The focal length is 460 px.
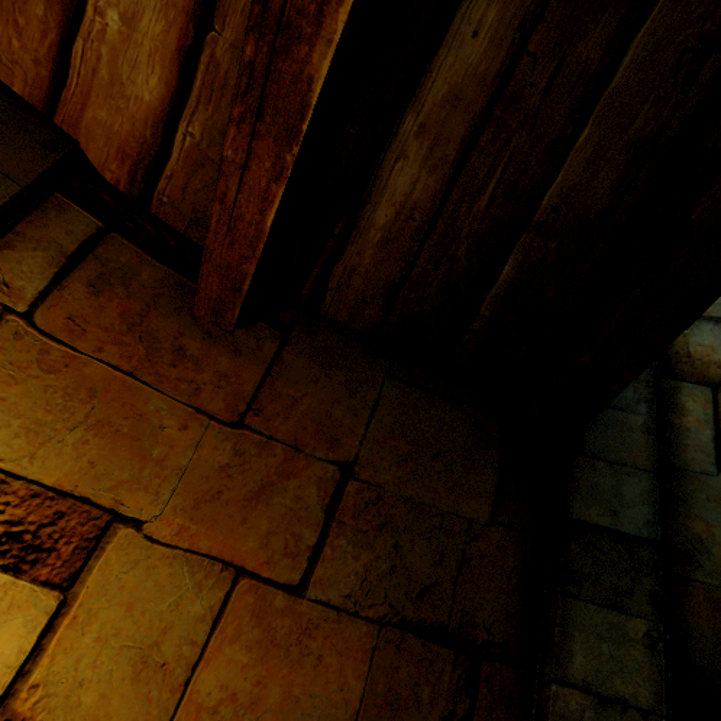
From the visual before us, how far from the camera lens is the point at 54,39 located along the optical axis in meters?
2.01

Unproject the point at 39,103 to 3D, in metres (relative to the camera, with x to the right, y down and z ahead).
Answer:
(-1.50, -1.22, 2.32)

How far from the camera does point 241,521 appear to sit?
2.28m

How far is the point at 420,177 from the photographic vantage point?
1912mm

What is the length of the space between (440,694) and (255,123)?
7.88ft

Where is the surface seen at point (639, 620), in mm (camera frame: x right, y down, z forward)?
(1288, 1199, 2043)

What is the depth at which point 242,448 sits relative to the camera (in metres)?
2.43

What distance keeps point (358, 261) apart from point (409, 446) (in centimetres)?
107

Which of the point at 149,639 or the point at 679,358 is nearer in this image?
the point at 149,639

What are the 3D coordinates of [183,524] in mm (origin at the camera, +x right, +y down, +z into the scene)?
(-801, 749, 2200)

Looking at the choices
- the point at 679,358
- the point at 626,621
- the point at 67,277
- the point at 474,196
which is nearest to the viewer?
the point at 474,196

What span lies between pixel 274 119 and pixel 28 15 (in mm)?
1328

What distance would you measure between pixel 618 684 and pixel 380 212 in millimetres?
2332

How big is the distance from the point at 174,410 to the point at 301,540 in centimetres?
90

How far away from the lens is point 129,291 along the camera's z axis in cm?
250

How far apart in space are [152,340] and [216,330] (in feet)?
1.06

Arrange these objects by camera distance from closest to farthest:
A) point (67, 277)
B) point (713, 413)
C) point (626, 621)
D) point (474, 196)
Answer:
point (474, 196)
point (626, 621)
point (67, 277)
point (713, 413)

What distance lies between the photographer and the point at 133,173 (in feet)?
8.15

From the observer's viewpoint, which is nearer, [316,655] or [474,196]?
[474,196]

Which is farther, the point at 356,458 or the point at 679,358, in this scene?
the point at 679,358

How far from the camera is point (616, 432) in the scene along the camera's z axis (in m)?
2.57

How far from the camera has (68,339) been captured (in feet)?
7.50

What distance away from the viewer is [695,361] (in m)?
2.91
